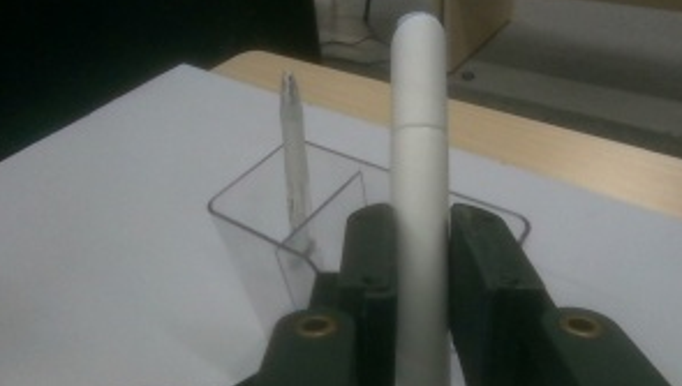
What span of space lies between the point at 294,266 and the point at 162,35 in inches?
42.72

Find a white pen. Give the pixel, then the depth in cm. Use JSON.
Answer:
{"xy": [419, 234], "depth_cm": 8.8}

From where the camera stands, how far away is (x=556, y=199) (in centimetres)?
34.4

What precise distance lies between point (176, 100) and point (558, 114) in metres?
1.398

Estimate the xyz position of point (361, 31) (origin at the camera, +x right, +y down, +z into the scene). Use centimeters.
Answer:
(9.7, -72.7, 228.6)

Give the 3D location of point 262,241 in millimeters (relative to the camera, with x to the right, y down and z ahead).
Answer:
(-32, 20, 208)

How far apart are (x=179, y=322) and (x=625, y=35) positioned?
86.54 inches

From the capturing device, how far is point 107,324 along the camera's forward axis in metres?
0.315

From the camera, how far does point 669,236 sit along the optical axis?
11.96 inches

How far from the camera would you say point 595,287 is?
11.14 inches

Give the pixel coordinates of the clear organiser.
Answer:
[269, 229]

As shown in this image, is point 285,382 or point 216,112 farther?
point 216,112

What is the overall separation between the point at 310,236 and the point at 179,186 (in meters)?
0.231

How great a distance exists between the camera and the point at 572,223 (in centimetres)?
32.4

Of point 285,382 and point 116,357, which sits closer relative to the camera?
point 285,382

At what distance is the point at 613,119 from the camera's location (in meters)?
1.552

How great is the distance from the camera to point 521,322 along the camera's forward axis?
6.7 centimetres

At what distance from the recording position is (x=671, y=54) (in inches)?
71.35

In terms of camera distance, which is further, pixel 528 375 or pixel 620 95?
pixel 620 95
